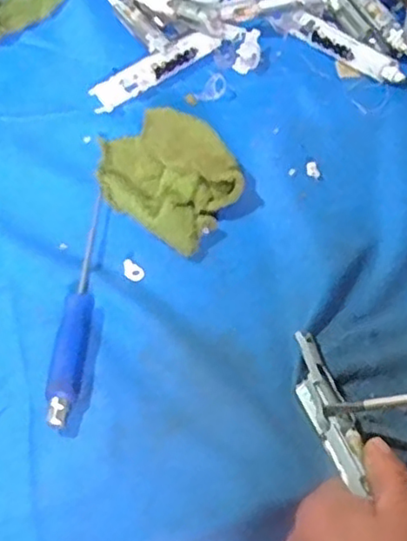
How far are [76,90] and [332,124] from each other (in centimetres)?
22.0

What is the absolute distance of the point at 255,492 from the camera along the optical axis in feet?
1.175

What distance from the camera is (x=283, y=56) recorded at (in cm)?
59.4

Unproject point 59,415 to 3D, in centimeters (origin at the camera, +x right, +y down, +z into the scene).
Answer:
(-8.4, 8.5, 37.6)

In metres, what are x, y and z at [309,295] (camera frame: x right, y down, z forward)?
(0.068, 0.017, 0.422)

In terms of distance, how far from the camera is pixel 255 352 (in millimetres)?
400

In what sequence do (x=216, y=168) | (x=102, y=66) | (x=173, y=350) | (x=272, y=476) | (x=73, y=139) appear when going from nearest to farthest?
(x=272, y=476) → (x=173, y=350) → (x=216, y=168) → (x=73, y=139) → (x=102, y=66)

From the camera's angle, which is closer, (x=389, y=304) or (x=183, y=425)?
(x=183, y=425)

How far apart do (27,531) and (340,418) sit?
7.21 inches

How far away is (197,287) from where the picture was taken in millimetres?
432

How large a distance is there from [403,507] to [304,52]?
0.420m

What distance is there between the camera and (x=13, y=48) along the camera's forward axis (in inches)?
24.69

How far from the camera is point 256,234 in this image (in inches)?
18.01

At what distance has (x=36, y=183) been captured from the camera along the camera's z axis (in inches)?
19.91

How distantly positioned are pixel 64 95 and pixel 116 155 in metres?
0.094

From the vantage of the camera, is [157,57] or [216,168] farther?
[157,57]

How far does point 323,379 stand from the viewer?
0.376 metres

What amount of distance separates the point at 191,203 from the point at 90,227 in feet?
0.247

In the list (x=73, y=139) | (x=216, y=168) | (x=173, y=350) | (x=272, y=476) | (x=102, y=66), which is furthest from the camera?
(x=102, y=66)

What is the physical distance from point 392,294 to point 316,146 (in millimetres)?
150

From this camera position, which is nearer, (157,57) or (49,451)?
(49,451)

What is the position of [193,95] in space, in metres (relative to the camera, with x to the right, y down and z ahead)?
(-0.008, -0.145, 0.566)

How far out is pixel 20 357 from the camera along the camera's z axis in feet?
1.353
